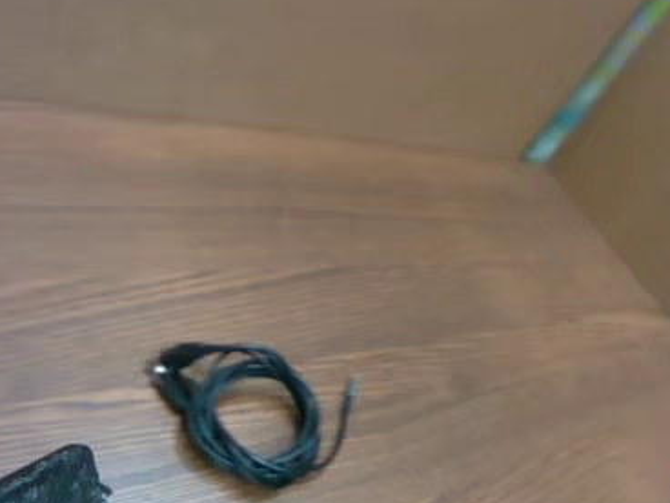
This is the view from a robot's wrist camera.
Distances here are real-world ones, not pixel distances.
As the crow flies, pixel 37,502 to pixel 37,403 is 42.8 centimeters.
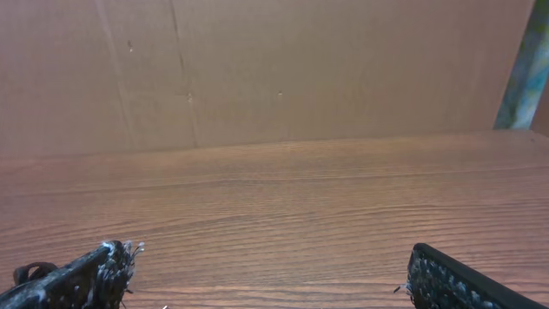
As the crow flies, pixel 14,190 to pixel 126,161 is 19.5 centimeters.
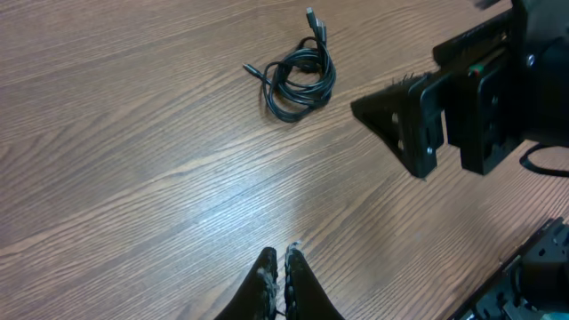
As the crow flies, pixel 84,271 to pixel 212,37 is 38.9 centimeters.
